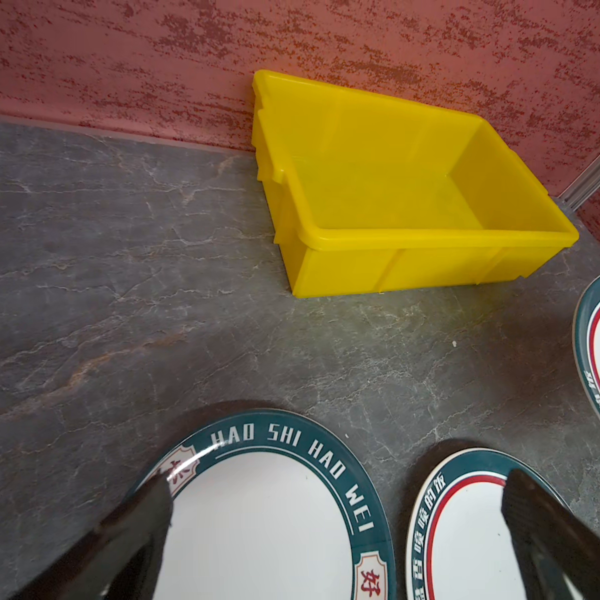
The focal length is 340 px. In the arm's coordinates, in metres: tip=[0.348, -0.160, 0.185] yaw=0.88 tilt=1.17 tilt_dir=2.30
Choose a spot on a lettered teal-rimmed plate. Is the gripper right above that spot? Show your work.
Lettered teal-rimmed plate: pixel (266, 519)
Going straight down, the gripper lands at: (253, 545)
Gap right in the image: about 0.007 m
Gap up in the image: about 0.015 m
Image right, in the arm's axes = (cos(yaw), sin(yaw)) = (cos(0.88), sin(0.88)) = (0.637, 0.771)
Image up, in the arm's axes = (-sin(yaw), cos(yaw)) = (-0.771, 0.637)
Move = gap right * image right + gap up * image up = 0.007 * (0.637, 0.771) + 0.015 * (-0.771, 0.637) = (-0.007, 0.015) m
Target = tip + move = (0.348, -0.160) + (-0.007, 0.015) = (0.341, -0.145) m
Length of the move = sqrt((-0.007)^2 + 0.015^2) = 0.017 m
Lined up (within 0.02 m)? 0.017 < 0.02, so yes
